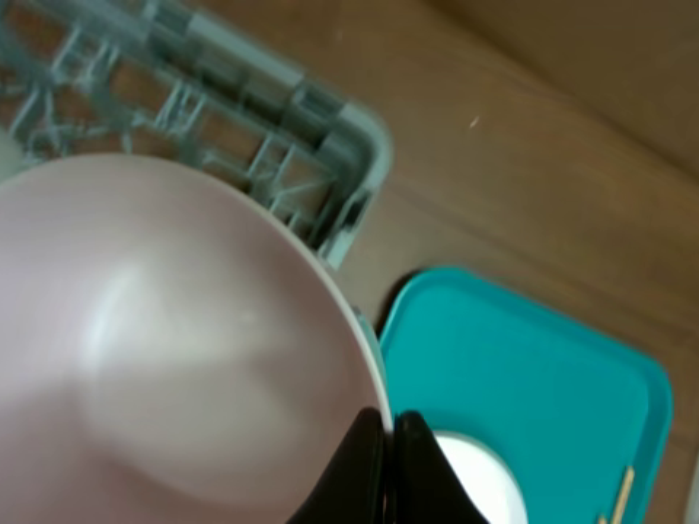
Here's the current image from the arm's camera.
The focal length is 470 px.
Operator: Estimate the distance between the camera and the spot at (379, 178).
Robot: 290 millimetres
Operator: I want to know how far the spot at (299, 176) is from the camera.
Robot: 371 millimetres
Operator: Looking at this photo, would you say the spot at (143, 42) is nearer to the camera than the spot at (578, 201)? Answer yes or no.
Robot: Yes
